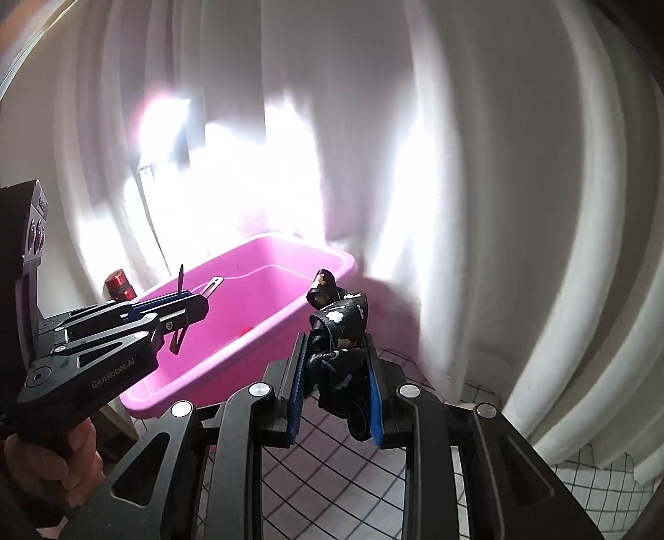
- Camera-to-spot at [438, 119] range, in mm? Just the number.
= 176
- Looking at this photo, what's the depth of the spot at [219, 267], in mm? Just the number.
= 438
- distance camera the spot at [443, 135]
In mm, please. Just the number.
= 179
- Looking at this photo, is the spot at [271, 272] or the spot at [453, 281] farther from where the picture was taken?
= spot at [271, 272]
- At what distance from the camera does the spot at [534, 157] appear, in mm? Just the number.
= 171
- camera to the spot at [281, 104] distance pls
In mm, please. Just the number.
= 301
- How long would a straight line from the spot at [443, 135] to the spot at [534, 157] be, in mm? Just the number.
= 105
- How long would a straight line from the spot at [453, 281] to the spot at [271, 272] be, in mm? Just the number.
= 371
